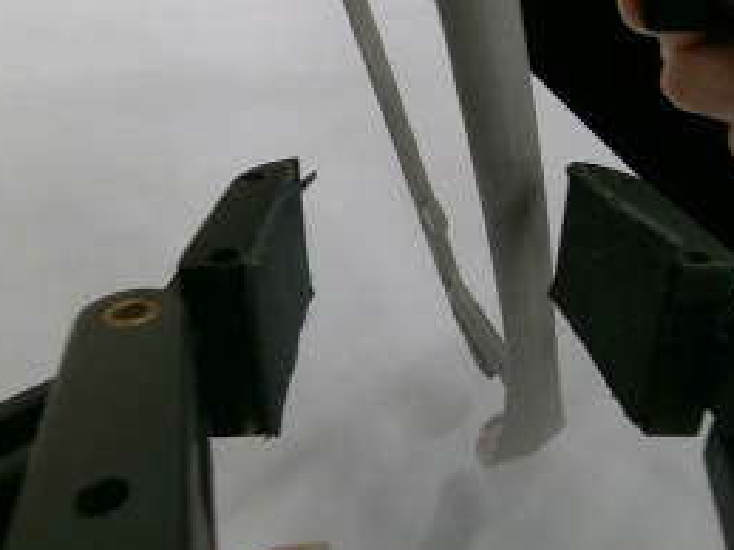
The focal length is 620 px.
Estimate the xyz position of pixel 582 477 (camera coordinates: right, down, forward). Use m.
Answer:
(0.094, 0.088, 0.263)

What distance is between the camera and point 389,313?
27.6 centimetres

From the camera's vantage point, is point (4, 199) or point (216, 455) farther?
point (4, 199)

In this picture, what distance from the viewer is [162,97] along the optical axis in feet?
0.994

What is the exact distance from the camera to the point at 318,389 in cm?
23.9

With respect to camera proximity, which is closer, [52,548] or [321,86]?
[52,548]

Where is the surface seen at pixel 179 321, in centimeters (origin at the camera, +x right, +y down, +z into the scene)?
(-2.3, 0.6, 7.9)

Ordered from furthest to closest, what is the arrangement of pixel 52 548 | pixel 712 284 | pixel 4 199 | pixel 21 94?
pixel 21 94 > pixel 4 199 > pixel 712 284 > pixel 52 548

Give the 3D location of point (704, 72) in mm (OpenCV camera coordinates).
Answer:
(72, -44, 127)

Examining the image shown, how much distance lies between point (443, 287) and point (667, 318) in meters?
0.212

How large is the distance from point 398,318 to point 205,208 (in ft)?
0.320

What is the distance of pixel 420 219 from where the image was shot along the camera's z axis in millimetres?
308

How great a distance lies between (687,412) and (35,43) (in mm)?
313

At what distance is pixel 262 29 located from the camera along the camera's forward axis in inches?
14.58

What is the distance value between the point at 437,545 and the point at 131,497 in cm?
18.8

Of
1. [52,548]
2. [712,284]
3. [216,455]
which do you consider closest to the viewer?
[52,548]

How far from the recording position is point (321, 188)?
307mm

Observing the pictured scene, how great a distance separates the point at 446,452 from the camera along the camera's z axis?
0.245 metres

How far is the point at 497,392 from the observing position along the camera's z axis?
273 millimetres

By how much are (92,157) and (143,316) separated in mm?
210

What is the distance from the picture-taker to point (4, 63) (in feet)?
0.909

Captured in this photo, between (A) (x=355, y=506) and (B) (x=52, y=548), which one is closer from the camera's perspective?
(B) (x=52, y=548)
